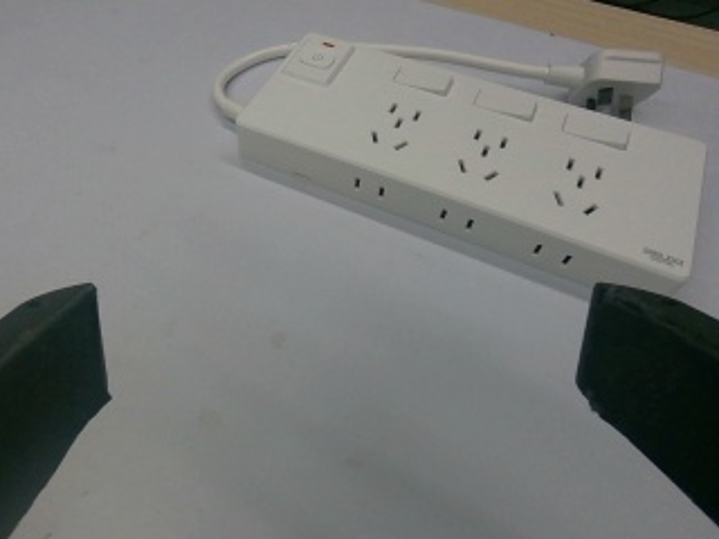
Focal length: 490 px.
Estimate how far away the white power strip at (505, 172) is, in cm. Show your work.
Real span ~ 21.1 cm
Edge pixels: (252, 100), (694, 227)
Span in pixels = sqrt((694 - 252)**2 + (227 - 100)**2) = 460 px
Depth = focal length * real span / span in pixels = 490 * 21.1 / 460 = 22.5 cm
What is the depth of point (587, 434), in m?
0.185
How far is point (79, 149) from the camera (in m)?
0.278
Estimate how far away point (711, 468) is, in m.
0.068
